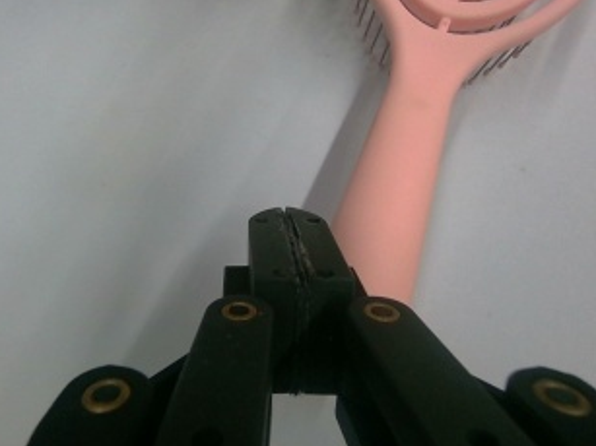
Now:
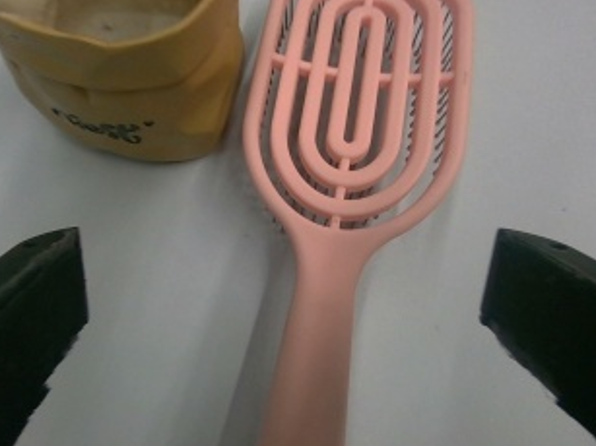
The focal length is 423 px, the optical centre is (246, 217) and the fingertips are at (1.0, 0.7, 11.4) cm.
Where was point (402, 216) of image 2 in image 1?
[521, 24]
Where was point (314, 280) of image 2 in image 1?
[411, 78]
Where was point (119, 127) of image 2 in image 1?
out of view
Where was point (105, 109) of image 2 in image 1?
out of view
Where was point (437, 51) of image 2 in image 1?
out of view
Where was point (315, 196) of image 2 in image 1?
out of view
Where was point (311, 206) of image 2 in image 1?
[421, 3]
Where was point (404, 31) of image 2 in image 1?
out of view
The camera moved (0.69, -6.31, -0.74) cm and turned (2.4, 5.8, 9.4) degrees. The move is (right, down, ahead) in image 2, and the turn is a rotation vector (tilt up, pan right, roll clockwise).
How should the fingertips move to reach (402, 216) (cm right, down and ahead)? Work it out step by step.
Match in image 1: (521, 24)
Lens distortion: small
With the camera's turn undone = (521, 24) rotated by (-2.4, -5.8, -9.4) degrees = (429, 19)
Shift in y = 19 − 216 = -197 px
Pixels from centre = 19 − 217 = -198 px
Depth = (focal length × move down − pixels from centre × move ahead) / shift = (423 × (-6.31) − (-198) × (-0.74)) / (-197) = (-2669.13 − 146.52) / (-197) = -2815.65 / (-197) = 14.3 cm
Right of the camera = (x − centre x) × depth / focal length = (402 − 246) × 14.3 / 423 = 5.3 cm
Down from the camera = (y − centre y) × depth / focal length = (216 − 217) × 14.3 / 423 = 0.0 cm
From the fingertips = (right, down, depth) − fingertips = (5.3, 0.0, 14.3) − (1.0, 0.7, 11.4) = (4.3, -0.7, 2.9) cm
Would the fingertips close on that exact spot? no
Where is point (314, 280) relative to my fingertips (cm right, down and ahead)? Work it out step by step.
Match in image 1: (411, 78)
Lens distortion: small
With the camera's turn undone = (411, 78) rotated by (-2.4, -5.8, -9.4) degrees = (340, 81)
Shift in y = 81 − 280 = -199 px
Pixels from centre = 81 − 217 = -136 px
Depth = (focal length × move down − pixels from centre × move ahead) / shift = (423 × (-6.31) − (-136) × (-0.74)) / (-199) = (-2669.13 − 100.64) / (-199) = -2769.77 / (-199) = 13.9 cm
Right of the camera = (x − centre x) × depth / focal length = (314 − 246) × 13.9 / 423 = 2.2 cm
Down from the camera = (y − centre y) × depth / focal length = (280 − 217) × 13.9 / 423 = 2.1 cm
From the fingertips = (right, down, depth) − fingertips = (2.2, 2.1, 13.9) − (1.0, 0.7, 11.4) = (1.2, 1.4, 2.5) cm
Would the fingertips close on that exact spot? no
